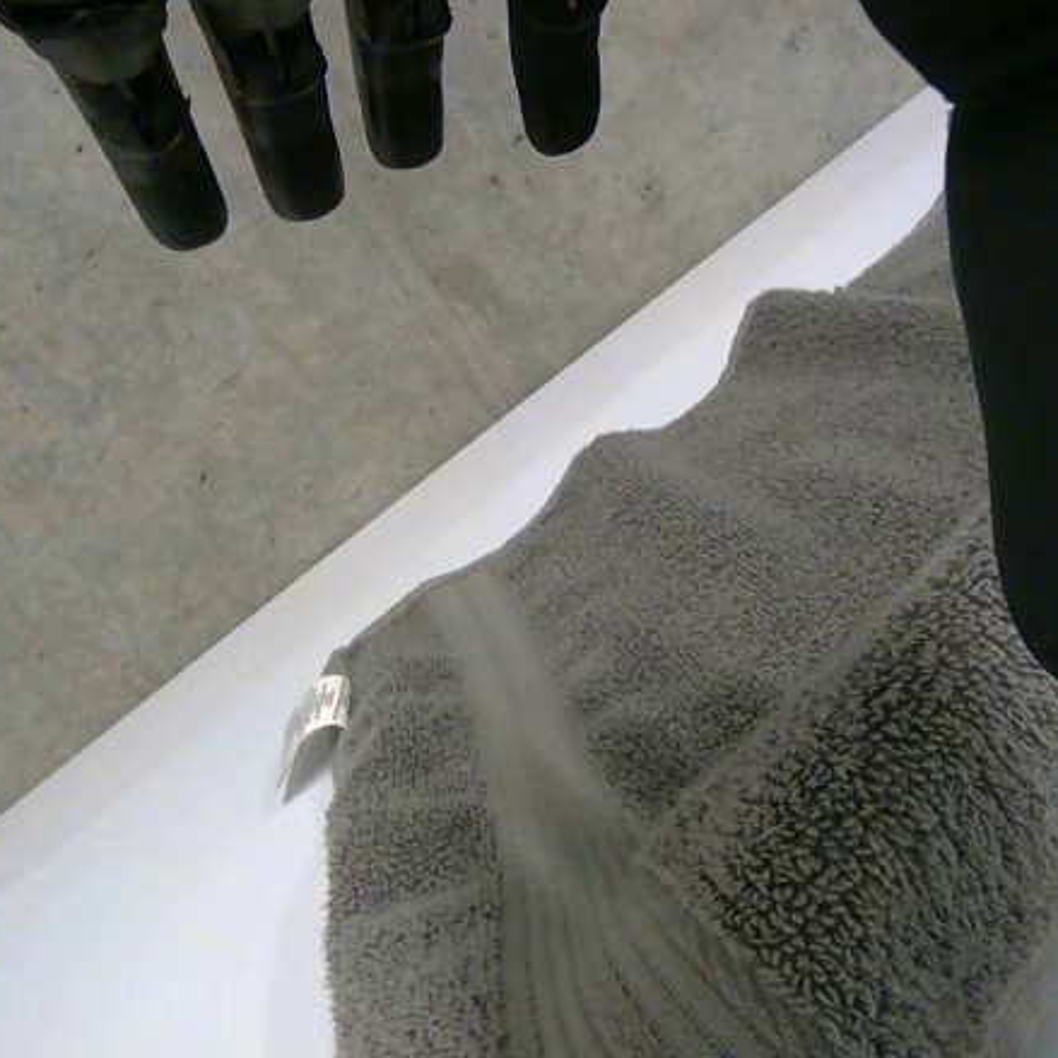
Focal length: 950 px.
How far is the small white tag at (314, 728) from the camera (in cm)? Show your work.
Real span ≈ 5.2 cm
Edges: (285, 792), (339, 676)
Span in pixels = √((339 − 285)² + (792 − 676)²) = 128 px
Depth = focal length × real span / span in pixels = 950 × 5.2 / 128 = 38.6 cm
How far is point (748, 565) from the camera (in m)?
0.313
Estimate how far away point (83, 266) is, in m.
0.625
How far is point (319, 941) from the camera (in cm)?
29.5
